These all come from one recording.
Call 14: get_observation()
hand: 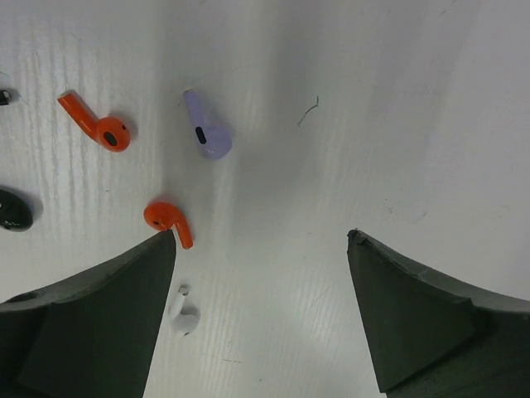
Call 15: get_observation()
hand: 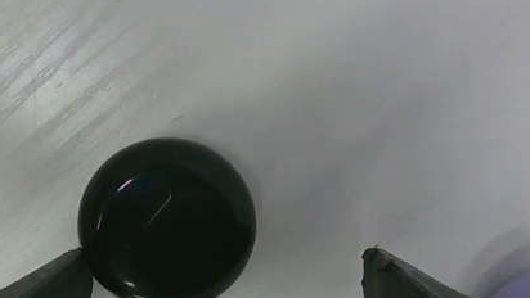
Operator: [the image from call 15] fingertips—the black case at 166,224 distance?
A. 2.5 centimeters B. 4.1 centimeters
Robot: A
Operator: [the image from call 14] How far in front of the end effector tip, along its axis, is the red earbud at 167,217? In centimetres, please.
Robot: 1.4 centimeters.
